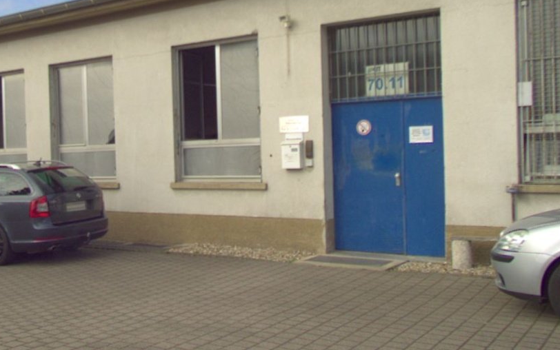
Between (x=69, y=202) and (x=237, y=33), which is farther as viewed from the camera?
(x=237, y=33)

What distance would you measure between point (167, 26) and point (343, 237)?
4345mm

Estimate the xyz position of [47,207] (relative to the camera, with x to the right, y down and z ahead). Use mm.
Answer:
(-3232, 460, 9276)

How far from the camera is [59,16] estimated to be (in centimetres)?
1163

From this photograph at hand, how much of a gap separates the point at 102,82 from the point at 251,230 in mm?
3991

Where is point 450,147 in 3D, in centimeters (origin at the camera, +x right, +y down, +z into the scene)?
(214, -36, 967)

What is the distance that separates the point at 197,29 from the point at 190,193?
2.60 metres

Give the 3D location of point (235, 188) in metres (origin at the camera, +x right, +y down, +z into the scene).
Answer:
(-0.71, 0.20, 10.98)

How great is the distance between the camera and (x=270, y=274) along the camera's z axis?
919 cm

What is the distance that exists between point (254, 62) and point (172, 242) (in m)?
3.19

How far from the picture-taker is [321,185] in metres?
10.2

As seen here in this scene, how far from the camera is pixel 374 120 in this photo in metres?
10.2

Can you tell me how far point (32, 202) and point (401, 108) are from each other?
17.3 ft

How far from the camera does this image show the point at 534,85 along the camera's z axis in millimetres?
9086

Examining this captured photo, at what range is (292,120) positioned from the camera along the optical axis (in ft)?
33.9

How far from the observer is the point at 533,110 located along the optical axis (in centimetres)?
904

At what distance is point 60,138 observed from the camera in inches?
502

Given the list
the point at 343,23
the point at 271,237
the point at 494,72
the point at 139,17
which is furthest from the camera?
the point at 139,17

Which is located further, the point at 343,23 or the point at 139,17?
the point at 139,17

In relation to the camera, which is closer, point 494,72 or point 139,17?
point 494,72

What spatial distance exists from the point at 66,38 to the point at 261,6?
4.10m

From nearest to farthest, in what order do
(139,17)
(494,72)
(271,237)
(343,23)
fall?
(494,72), (343,23), (271,237), (139,17)

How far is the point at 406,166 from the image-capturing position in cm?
998
